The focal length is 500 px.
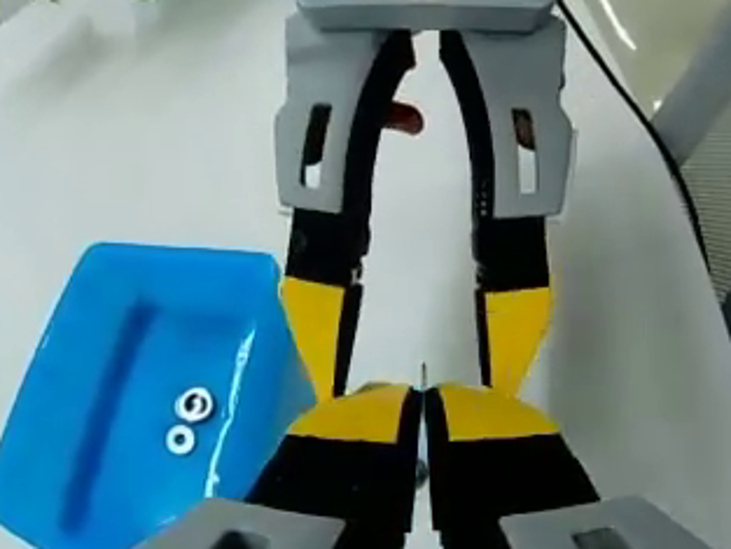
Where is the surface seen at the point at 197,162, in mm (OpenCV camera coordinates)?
(-136, -84, 372)

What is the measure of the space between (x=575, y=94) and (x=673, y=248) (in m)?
0.174

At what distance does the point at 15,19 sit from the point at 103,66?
0.626 meters

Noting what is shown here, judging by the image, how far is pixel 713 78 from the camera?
272 millimetres

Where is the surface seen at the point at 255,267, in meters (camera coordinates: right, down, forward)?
(-0.053, -0.002, 0.236)

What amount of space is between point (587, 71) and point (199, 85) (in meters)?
0.377

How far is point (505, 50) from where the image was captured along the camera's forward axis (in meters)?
0.136

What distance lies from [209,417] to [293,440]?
0.550 feet

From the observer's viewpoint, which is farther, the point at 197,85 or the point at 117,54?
the point at 117,54

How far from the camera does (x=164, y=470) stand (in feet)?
0.730

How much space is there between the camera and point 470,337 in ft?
0.826

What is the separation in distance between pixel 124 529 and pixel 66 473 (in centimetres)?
4.5

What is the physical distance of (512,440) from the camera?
0.086 metres

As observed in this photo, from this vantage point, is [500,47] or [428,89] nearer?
[500,47]

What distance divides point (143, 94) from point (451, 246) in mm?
372

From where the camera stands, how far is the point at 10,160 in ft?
1.389

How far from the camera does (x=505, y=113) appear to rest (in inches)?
5.51

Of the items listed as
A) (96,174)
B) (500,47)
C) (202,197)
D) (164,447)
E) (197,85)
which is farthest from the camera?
(197,85)

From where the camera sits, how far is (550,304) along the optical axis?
0.145 metres

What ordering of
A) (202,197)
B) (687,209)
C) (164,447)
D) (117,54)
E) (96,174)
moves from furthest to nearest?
(117,54), (96,174), (202,197), (687,209), (164,447)

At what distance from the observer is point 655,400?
210mm

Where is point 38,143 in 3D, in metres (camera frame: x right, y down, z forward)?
(-0.355, -0.116, 0.434)
